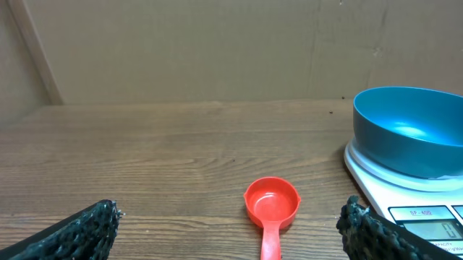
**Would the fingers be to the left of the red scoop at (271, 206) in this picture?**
Yes

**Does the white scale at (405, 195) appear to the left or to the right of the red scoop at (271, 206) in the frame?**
right

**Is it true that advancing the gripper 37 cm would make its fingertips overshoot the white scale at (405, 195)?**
Yes

